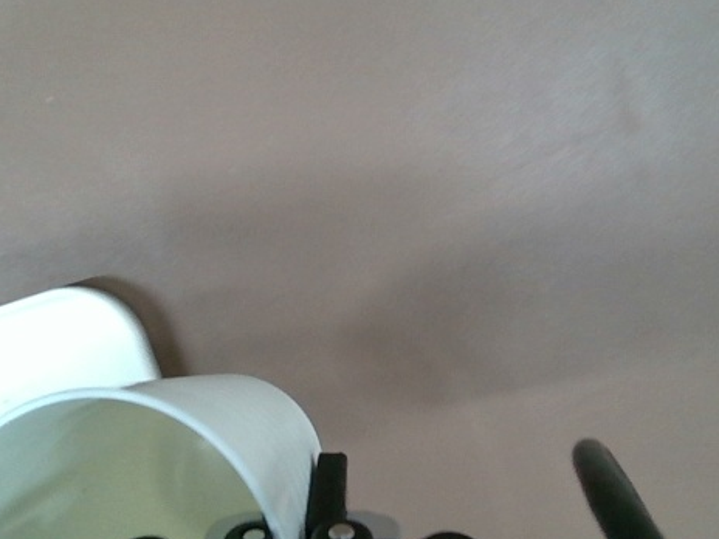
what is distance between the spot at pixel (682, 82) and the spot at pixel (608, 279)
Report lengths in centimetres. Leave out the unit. 8.5
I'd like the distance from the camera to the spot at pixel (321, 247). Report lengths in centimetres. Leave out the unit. 26.3
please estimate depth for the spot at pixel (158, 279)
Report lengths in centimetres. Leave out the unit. 27.1
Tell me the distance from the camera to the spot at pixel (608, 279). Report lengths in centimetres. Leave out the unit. 25.6
